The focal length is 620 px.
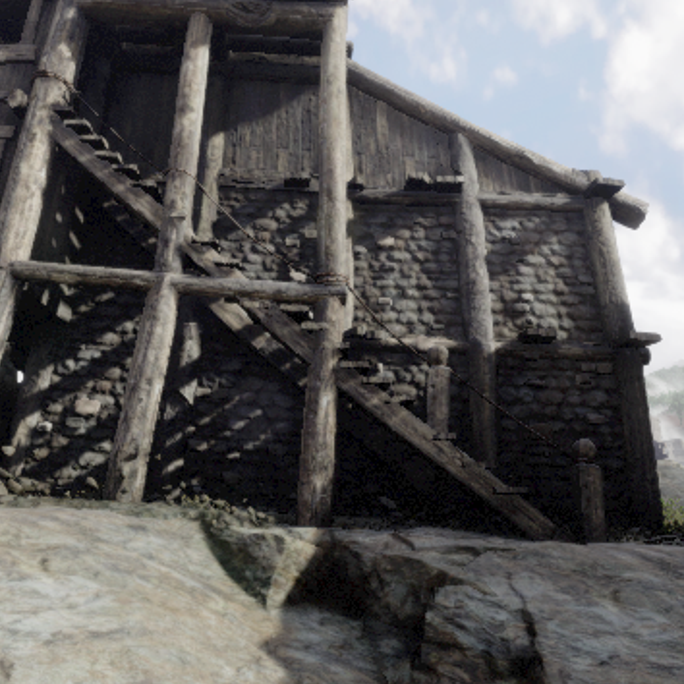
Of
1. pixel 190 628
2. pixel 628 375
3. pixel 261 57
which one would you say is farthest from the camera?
pixel 261 57

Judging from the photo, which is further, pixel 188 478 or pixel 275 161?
pixel 275 161

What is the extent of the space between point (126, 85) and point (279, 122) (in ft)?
10.5

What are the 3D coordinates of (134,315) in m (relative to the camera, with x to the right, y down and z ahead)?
(-3.64, -0.49, 10.54)

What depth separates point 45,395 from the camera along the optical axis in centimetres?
1004

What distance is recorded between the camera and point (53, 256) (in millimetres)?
9679

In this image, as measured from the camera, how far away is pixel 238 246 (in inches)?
436

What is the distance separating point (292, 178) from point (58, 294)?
4.52m

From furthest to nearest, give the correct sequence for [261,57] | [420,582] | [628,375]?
[261,57] > [628,375] > [420,582]

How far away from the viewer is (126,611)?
177 inches

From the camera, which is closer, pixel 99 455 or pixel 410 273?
pixel 99 455

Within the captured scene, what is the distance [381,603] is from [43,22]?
10.3 m

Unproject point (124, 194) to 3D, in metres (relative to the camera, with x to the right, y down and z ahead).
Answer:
(-3.23, -2.21, 8.83)

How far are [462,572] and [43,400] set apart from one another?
7464mm

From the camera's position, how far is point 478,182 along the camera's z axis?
38.7ft

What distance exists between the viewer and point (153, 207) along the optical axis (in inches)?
346

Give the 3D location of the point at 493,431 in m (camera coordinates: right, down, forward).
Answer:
(2.40, 1.39, 10.21)

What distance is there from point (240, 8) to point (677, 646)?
1013 cm

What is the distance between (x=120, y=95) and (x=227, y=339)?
559 cm

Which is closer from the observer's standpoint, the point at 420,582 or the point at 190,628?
the point at 190,628

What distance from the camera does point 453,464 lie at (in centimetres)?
797

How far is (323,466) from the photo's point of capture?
25.7 feet

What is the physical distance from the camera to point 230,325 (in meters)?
10.4
